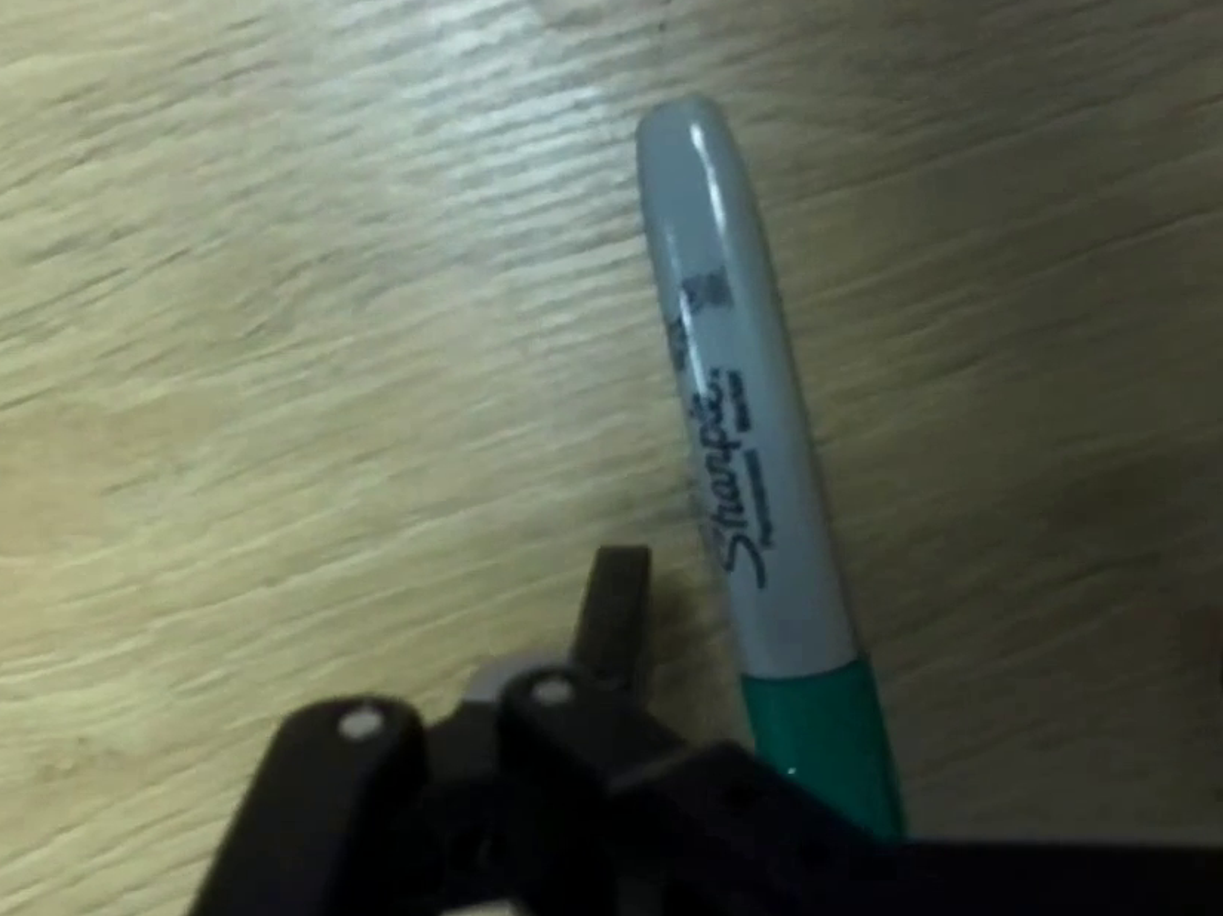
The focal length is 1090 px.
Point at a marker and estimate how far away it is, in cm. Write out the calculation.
Position in the image: (808, 687)
Edges: (696, 490), (816, 461)
Apparent span = sqrt((816 - 696)**2 + (490 - 461)**2) = 123 px
True span ~ 1.9 cm
Depth = focal length * true span / apparent span = 1090 * 1.9 / 123 = 16.8 cm
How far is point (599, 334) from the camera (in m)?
0.18
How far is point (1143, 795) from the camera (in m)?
0.19
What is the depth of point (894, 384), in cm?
17.9
